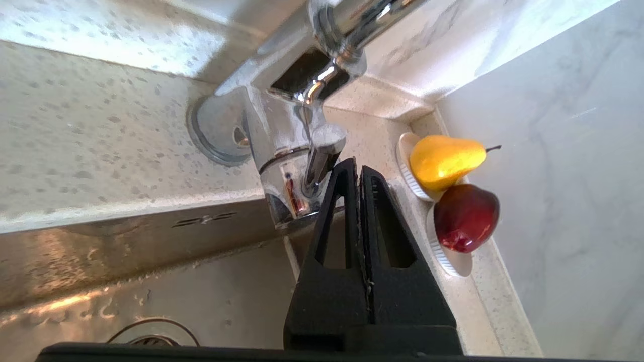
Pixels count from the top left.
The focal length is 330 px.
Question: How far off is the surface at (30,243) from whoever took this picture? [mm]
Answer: 165

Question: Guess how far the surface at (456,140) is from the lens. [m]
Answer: 0.487

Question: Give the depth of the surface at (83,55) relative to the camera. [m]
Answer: 0.194

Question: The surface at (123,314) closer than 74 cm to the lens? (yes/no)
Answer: yes

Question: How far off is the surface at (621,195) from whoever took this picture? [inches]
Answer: 16.5

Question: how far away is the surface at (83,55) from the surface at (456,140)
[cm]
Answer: 44.9

